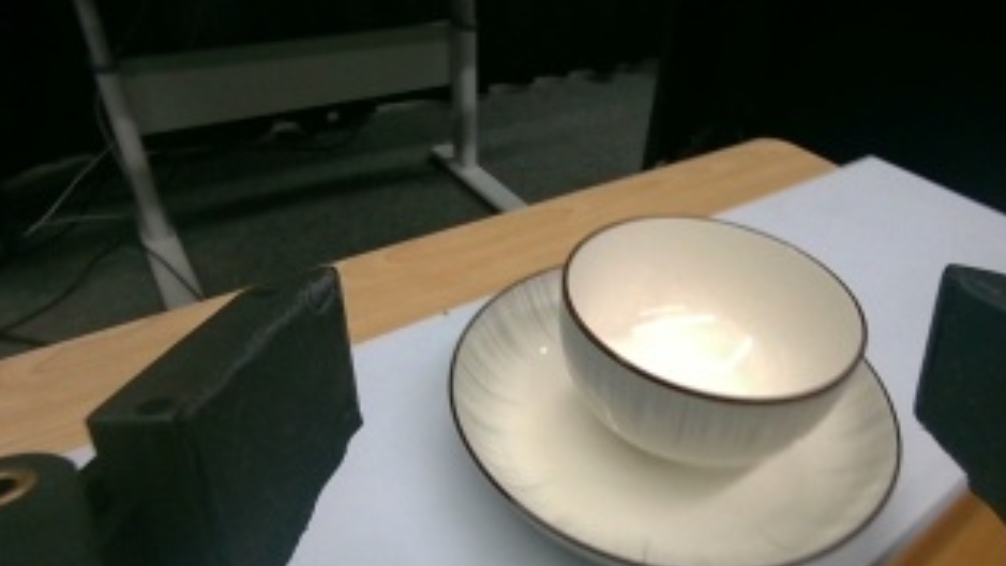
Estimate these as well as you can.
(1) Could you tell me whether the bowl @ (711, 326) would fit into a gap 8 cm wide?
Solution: No
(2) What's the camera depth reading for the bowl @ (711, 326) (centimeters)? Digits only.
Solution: 31.5
